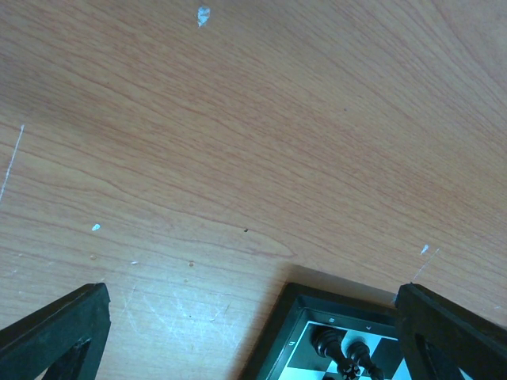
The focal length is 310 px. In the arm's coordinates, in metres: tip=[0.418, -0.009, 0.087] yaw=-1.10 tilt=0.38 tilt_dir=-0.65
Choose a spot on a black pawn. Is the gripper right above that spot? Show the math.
Black pawn: at (326, 342)
Spot straight below the gripper: (205, 222)
Error right in the picture ≈ 0.064 m
Error up in the picture ≈ -0.076 m
Picture right, in the arm's axes = (cos(yaw), sin(yaw)) = (cos(-1.10), sin(-1.10)) = (0.454, -0.891)
Picture up, in the arm's axes = (-sin(yaw), cos(yaw)) = (0.891, 0.454)
Move = error right × picture right + error up × picture up = 0.064 × (0.454, -0.891) + (-0.076) × (0.891, 0.454) = (-0.039, -0.092) m
New position = tip + move = (0.418, -0.009) + (-0.039, -0.092) = (0.379, -0.101) m
Distance to move = √((-0.039)² + (-0.092)²) = 0.100 m
Lined up (within 0.02 m)? 0.100 ≥ 0.02, so no
